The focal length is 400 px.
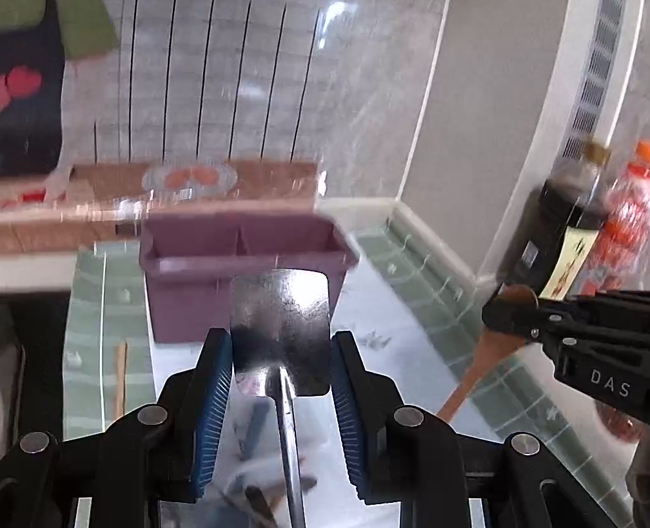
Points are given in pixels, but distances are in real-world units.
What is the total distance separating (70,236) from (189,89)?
23.2 centimetres

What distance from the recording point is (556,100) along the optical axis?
0.351 m

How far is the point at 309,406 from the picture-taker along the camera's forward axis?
0.344 meters

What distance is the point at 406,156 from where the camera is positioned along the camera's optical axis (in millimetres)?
570

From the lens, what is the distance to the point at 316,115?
47.3 cm

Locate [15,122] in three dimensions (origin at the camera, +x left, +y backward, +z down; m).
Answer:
(0.338, -0.317, -0.153)

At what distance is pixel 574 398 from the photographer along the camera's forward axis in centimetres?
40.5

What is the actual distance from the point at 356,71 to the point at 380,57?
0.039 metres

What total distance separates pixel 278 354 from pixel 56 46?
39.8cm

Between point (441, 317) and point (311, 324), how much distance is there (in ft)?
1.261

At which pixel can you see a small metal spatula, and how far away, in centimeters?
(280, 325), 12.8 centimeters

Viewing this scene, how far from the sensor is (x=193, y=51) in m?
0.364

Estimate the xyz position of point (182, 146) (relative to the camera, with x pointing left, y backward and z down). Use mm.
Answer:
(165, -425, -137)

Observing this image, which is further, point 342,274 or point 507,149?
point 507,149

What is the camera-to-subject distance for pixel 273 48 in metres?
0.397

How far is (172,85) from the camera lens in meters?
0.377

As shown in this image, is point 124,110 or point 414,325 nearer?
point 124,110

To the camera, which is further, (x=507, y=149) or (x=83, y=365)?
(x=507, y=149)
